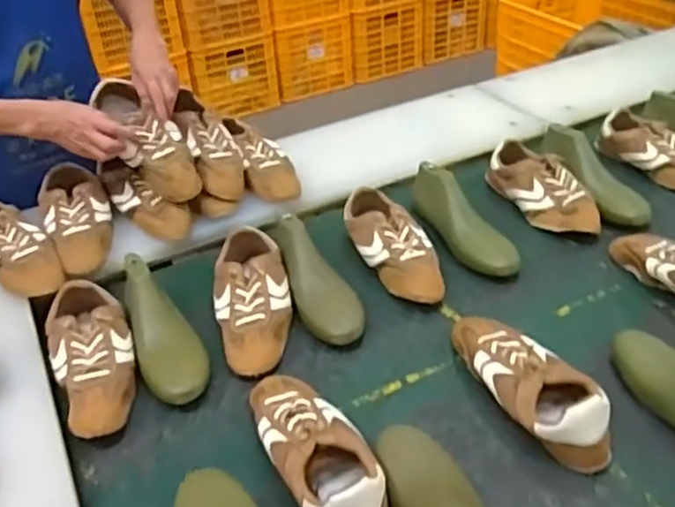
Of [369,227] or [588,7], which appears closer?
[369,227]

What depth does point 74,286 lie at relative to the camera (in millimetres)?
1008

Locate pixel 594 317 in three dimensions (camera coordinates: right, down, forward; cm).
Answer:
(37.0, 9.2, 99.6)

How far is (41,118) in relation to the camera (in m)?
1.11

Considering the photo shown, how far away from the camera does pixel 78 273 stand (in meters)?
1.08

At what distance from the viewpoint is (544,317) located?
3.310 feet

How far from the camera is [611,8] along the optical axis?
2385mm

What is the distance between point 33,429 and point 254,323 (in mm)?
307

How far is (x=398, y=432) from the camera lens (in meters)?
0.78

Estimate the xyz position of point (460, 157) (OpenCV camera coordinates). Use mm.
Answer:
(230, -179, 1293)

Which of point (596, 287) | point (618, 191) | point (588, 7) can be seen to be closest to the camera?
point (596, 287)

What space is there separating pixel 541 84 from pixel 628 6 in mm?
1096

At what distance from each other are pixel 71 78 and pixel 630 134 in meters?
1.06

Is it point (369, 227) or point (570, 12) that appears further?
point (570, 12)

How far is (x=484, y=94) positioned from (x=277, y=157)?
0.57 metres

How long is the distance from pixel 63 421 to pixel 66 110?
513mm

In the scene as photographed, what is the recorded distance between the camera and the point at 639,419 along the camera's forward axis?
2.773 feet

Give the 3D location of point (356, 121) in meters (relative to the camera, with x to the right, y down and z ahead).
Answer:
(0.043, -0.292, 1.530)

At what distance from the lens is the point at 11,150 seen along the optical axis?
1.22m

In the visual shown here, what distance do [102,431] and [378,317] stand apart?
0.42m

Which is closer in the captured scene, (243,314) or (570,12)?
(243,314)

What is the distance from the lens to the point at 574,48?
6.267 ft

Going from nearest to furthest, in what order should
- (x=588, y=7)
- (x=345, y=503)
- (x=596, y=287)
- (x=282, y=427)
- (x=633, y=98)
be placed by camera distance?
(x=345, y=503) < (x=282, y=427) < (x=596, y=287) < (x=633, y=98) < (x=588, y=7)
